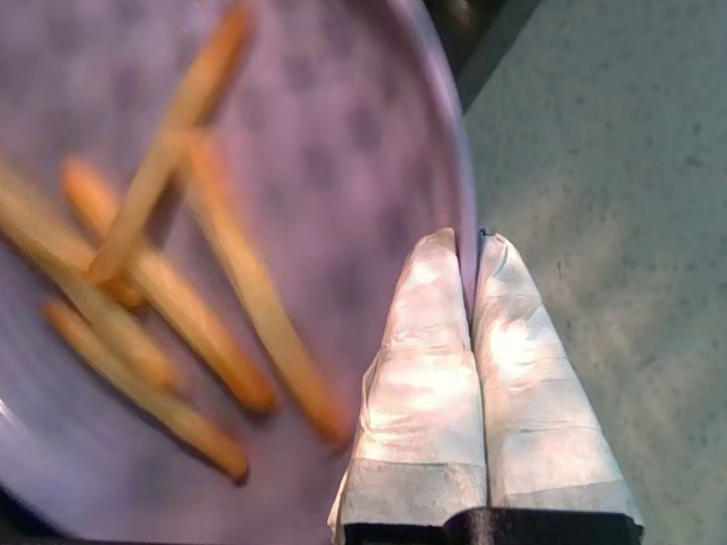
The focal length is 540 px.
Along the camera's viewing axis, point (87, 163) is one hundred eighty-six millimetres out.
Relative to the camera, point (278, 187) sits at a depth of one hundred sixty-nine millimetres.
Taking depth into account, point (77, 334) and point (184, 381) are forty millimetres apart.
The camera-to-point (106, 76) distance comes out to one hundred seventy-eight millimetres.
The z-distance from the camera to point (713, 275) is one hundred seventy-seven millimetres.
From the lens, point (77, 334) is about one hundred ninety-four millimetres away.
